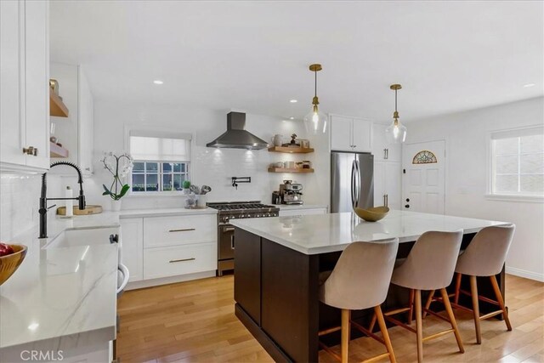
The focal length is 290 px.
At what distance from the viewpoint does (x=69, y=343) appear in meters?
0.69

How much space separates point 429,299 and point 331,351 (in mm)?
1176

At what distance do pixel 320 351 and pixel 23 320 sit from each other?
2067 millimetres

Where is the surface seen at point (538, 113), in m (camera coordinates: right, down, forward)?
(3.53, -0.90, 3.89)

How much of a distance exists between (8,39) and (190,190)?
3.33 m

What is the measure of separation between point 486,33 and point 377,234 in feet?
5.61

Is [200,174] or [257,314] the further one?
[200,174]

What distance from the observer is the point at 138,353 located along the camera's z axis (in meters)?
2.21

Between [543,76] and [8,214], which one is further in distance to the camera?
[543,76]

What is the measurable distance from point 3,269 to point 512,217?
5294 millimetres

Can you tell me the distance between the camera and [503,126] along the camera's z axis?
4.23m

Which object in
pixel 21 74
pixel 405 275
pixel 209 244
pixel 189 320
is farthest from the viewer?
pixel 209 244

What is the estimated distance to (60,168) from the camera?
274 centimetres

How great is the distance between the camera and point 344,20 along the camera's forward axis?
2.03 metres

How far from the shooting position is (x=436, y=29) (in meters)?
2.13

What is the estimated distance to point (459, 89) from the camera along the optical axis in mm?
3543

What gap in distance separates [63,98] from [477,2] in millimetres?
3287

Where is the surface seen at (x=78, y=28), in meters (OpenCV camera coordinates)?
(-1.40, -1.10, 2.12)

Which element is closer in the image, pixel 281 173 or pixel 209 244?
pixel 209 244

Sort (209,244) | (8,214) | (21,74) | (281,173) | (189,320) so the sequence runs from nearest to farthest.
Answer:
(21,74), (8,214), (189,320), (209,244), (281,173)

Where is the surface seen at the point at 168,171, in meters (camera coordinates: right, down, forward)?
(-1.58, -0.16, 4.48)

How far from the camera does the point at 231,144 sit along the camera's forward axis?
4293 millimetres

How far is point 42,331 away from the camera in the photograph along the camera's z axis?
699 millimetres
